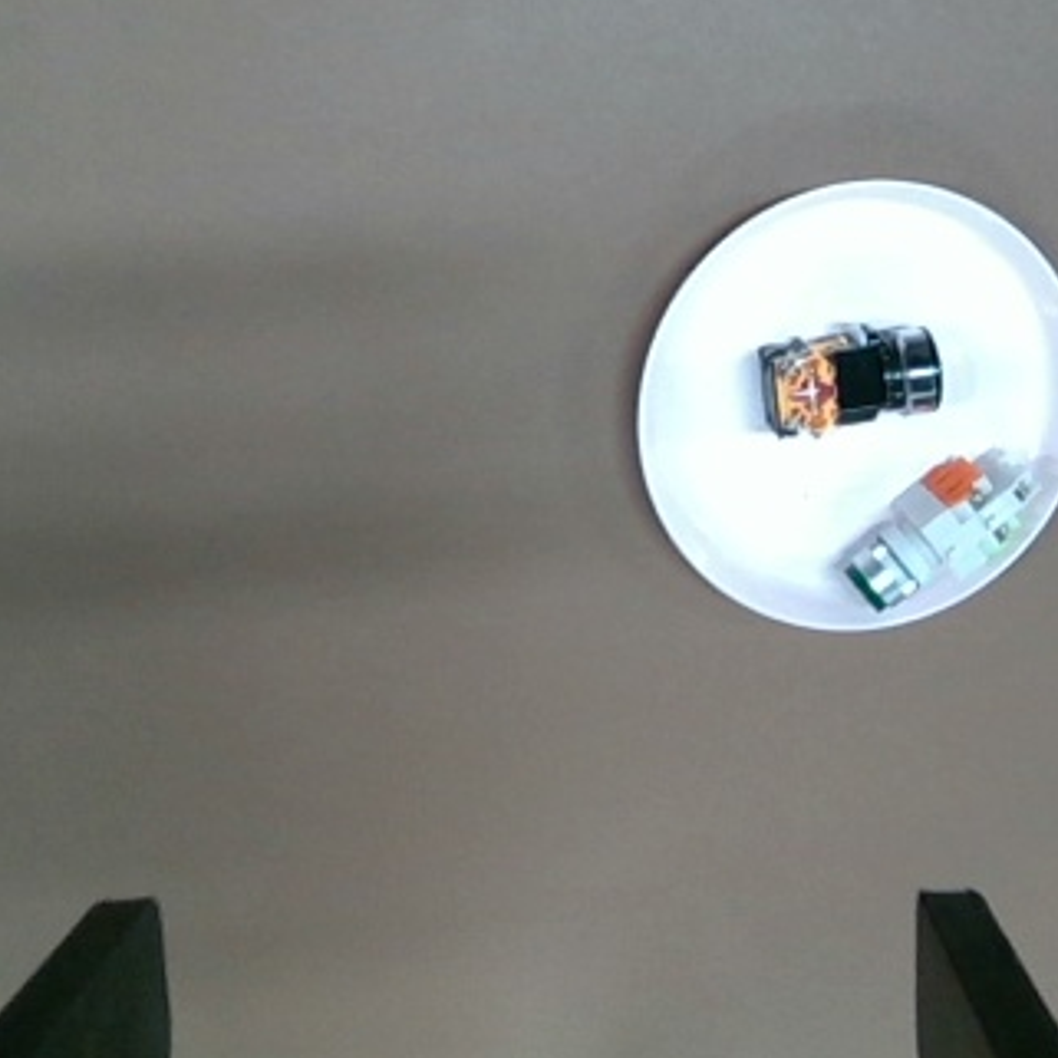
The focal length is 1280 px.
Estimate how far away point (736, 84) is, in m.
0.49
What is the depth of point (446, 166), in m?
0.48
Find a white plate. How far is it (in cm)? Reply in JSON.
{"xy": [766, 512], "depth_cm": 53.1}
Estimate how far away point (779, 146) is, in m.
0.50
